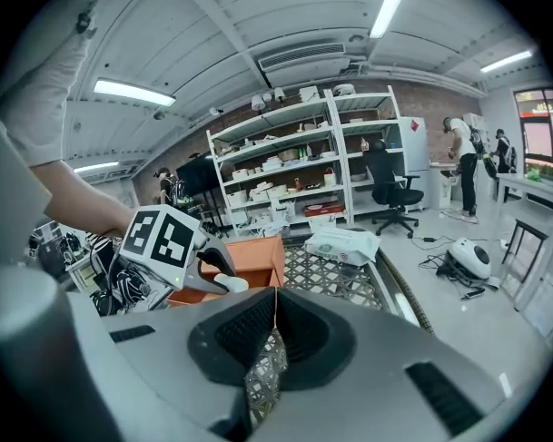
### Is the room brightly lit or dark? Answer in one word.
Bright

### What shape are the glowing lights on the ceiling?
Long, narrow rectangles

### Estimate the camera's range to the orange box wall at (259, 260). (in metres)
0.32 metres or so.

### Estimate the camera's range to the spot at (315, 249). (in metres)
I'd estimate 0.38 metres.

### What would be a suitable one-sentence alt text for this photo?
A wide-angle gripper view of a workshop with an open orange box, a patterned surface, white shelving and several people in the background.

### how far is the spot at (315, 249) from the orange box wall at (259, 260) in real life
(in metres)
That's roughly 0.16 metres.

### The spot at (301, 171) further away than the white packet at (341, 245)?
yes

